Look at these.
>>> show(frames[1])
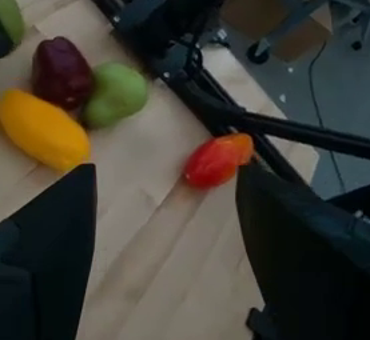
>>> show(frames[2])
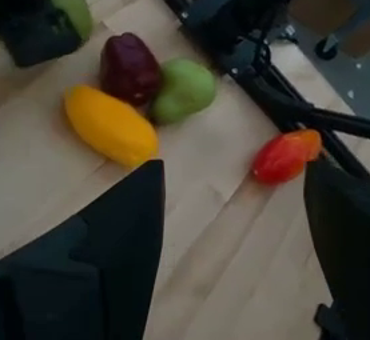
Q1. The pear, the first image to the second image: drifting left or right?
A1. right

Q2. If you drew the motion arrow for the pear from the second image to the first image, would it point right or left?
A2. left

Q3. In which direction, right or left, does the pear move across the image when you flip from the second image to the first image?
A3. left

